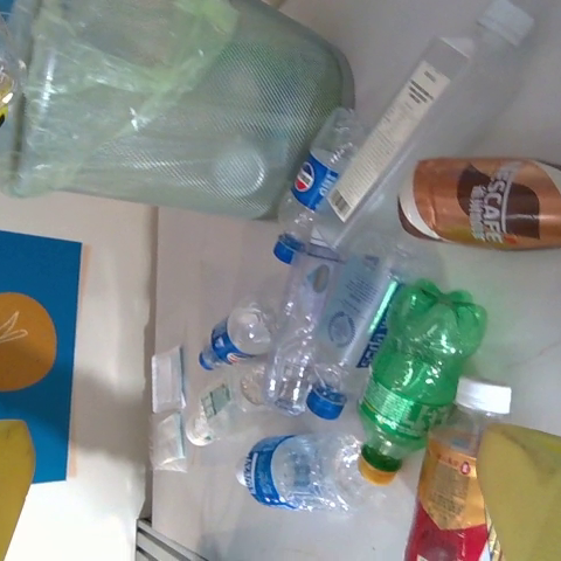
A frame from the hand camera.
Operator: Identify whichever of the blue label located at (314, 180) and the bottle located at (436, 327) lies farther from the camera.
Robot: Farther: the blue label
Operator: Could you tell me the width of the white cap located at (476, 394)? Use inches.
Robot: Close to 0.7 in.
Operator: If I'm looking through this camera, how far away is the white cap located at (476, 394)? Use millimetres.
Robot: Roughly 278 mm.
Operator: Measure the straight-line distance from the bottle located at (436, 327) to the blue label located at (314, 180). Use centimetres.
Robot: Best guess: 18.1 cm.
